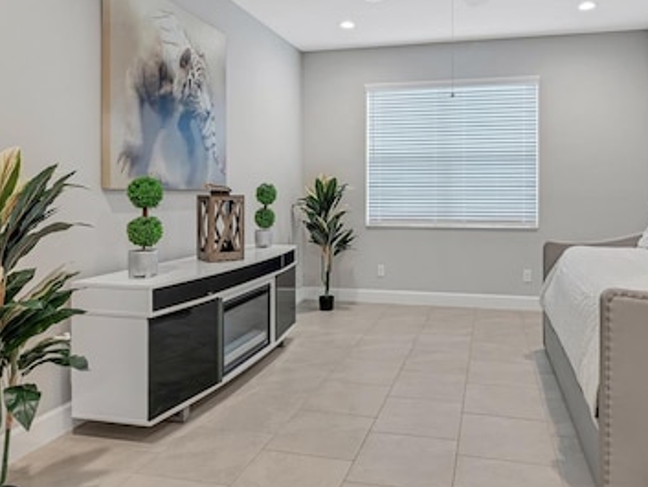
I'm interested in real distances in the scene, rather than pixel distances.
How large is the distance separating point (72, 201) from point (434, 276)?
3269 mm

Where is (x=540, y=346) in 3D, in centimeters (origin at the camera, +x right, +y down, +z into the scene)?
(160, 75, 351)

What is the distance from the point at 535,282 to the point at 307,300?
7.52ft

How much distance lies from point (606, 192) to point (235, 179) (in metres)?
3.29

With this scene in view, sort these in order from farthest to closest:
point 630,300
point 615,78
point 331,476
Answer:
point 615,78
point 331,476
point 630,300

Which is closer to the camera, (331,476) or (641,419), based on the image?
(641,419)

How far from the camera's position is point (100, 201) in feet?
9.02

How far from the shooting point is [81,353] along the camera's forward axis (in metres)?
2.55

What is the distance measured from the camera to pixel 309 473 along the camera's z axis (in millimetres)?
2098

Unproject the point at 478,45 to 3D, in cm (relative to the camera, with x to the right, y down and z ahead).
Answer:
(149, -192, 447)

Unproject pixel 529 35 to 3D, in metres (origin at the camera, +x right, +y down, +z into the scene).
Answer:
(1.93, -1.94, 4.24)

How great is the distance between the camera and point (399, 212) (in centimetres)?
499

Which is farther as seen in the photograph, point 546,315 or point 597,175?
point 597,175

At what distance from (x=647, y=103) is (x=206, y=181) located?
3819 millimetres

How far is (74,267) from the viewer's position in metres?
2.62

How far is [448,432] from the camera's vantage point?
2.34 meters

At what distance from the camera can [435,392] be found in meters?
2.81

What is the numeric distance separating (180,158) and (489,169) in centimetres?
284

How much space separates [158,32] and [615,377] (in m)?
2.93

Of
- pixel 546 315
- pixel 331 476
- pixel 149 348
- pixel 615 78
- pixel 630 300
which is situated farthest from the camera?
pixel 615 78

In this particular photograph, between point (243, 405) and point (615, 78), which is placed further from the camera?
point (615, 78)

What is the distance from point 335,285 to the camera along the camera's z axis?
5.22 metres

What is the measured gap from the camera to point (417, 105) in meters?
4.79
